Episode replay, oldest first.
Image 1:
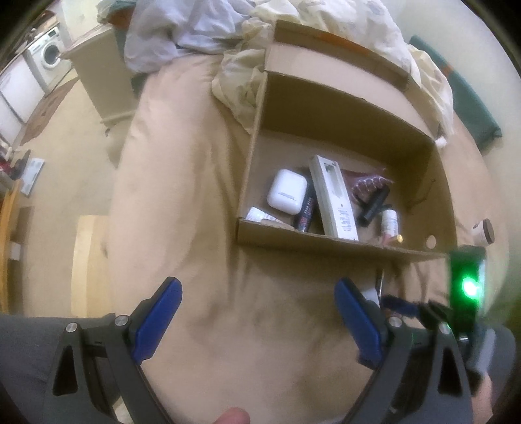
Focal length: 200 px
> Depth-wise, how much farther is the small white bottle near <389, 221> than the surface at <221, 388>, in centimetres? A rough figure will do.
7 centimeters
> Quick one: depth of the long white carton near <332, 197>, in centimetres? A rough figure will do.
22 centimeters
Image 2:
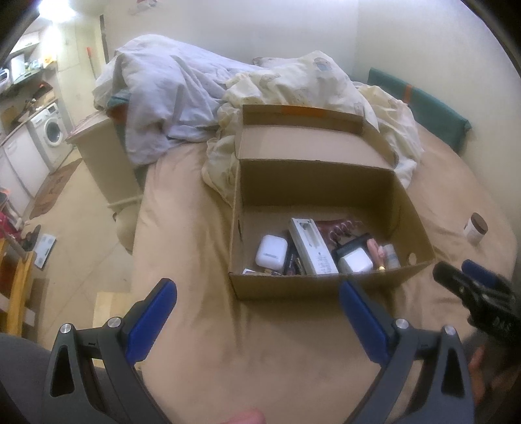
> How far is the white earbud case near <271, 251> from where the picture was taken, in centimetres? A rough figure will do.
29 centimeters
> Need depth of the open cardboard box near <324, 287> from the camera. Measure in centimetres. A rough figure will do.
22 centimeters
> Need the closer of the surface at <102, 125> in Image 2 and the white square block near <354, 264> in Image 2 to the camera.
the white square block near <354, 264> in Image 2
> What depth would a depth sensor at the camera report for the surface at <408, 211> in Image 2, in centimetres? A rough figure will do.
26 centimeters
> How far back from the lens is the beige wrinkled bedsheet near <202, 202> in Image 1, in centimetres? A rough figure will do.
23 centimeters
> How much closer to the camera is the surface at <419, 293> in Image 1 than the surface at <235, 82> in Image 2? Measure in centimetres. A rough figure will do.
33 centimeters
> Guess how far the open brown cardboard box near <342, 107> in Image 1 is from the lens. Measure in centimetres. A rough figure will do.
21 centimeters
